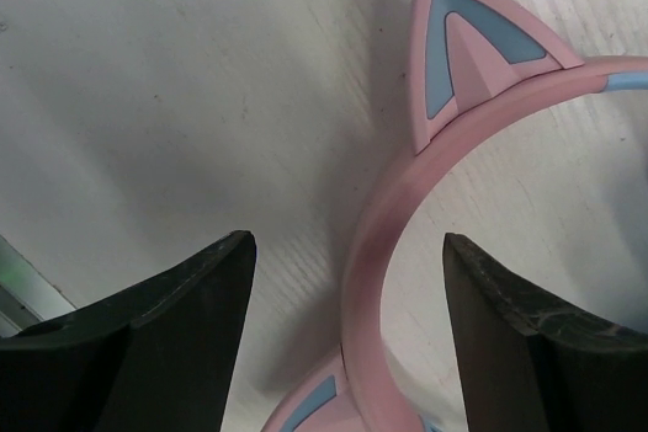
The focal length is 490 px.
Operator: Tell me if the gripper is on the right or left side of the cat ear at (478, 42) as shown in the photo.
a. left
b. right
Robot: a.
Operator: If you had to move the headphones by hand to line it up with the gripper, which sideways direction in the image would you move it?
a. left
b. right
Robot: a.
